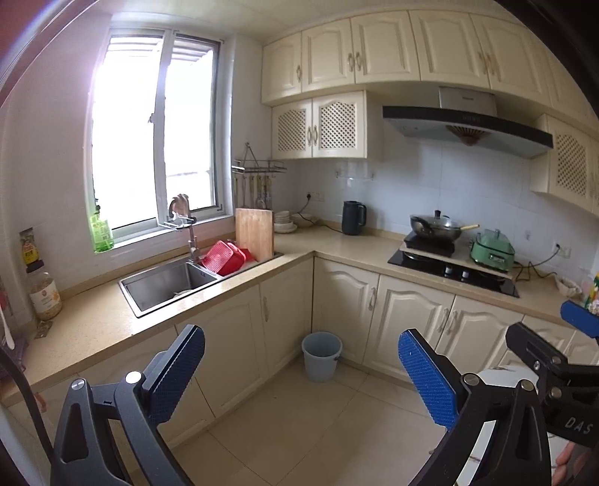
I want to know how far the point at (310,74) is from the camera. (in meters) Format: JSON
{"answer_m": 1.11}
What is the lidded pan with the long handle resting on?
The lidded pan is resting on the black hob.
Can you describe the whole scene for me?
This is a kitchen with cream cabinets and an L-shaped beige counter. There is a metal sink near a bright window, and a black hob beneath a range hood on the other side. Two black gripper arms with blue pads reach in from the bottom of the view.
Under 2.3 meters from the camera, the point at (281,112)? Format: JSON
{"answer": true}
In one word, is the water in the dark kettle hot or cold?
Unknown
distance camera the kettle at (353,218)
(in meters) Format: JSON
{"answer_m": 1.60}
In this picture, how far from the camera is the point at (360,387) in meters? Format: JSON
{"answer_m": 1.28}
